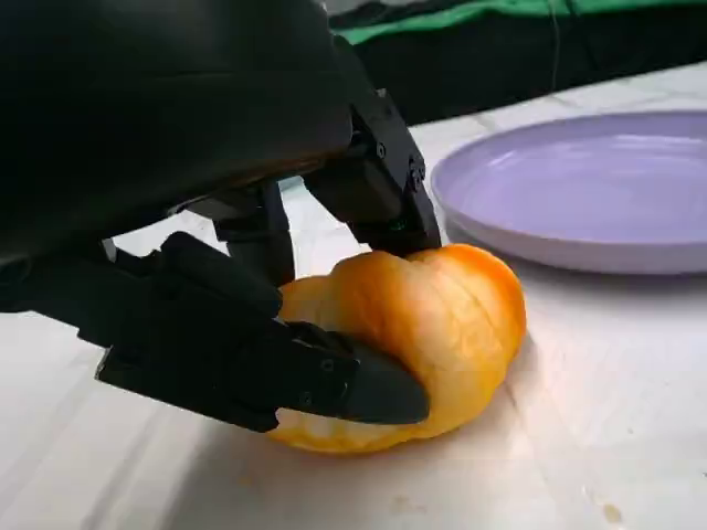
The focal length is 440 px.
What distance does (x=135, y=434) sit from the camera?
0.16m

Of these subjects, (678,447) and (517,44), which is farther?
(517,44)

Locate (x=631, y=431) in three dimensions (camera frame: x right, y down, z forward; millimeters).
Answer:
(78, 47, 123)

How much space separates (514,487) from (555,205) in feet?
0.59

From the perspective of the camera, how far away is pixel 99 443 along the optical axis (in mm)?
161

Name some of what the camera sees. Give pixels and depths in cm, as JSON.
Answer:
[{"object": "plate", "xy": [586, 188], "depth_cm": 26.2}, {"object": "bread", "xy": [414, 348], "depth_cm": 11.8}]

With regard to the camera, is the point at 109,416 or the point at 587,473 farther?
the point at 109,416

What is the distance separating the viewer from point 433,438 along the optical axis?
0.449ft

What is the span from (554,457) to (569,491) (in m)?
0.01

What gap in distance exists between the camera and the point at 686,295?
0.17 m

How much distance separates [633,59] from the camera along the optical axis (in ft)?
2.51

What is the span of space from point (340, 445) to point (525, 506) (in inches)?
2.08

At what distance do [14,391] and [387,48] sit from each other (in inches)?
30.83

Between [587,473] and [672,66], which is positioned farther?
[672,66]

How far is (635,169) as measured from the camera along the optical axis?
0.878ft

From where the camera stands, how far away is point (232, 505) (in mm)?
129

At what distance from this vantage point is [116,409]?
17.4 cm

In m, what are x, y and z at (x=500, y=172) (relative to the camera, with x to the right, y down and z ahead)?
(0.094, -0.063, 0.289)
